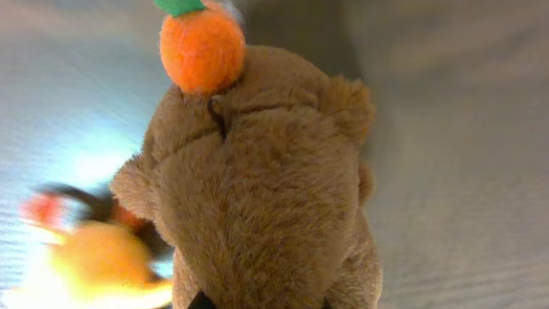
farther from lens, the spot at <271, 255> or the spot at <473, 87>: spot at <473, 87>
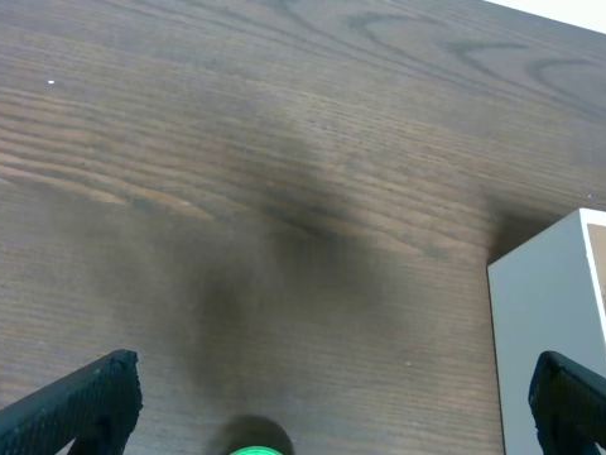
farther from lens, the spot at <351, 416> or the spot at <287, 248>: spot at <287, 248>
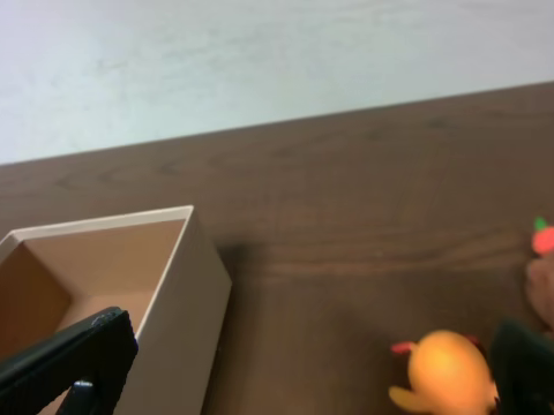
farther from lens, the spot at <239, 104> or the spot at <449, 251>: spot at <239, 104>
